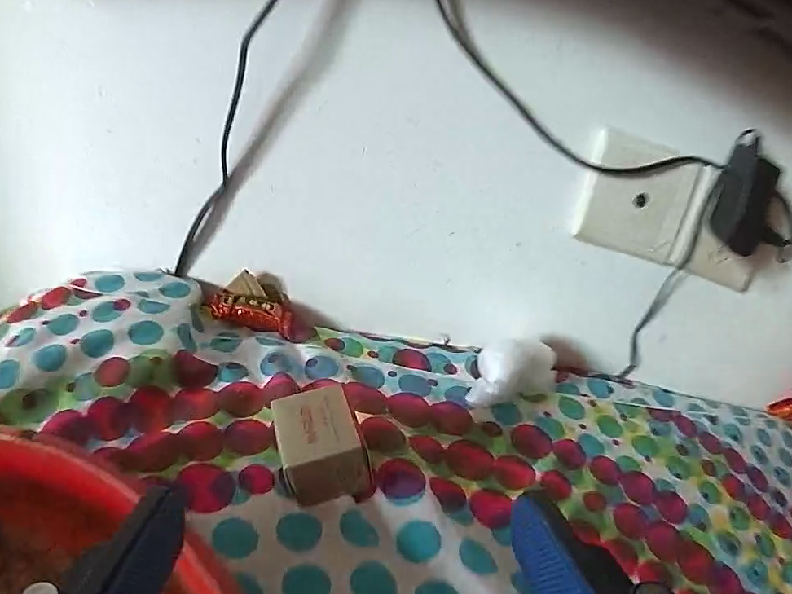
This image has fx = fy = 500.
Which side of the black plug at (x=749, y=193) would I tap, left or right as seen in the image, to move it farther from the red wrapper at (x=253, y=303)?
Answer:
left
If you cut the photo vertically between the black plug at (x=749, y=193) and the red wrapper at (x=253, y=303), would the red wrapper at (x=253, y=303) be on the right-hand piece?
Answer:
no
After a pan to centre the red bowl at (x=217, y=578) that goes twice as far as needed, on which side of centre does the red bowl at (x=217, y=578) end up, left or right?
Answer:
right
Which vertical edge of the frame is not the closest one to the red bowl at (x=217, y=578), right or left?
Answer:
right
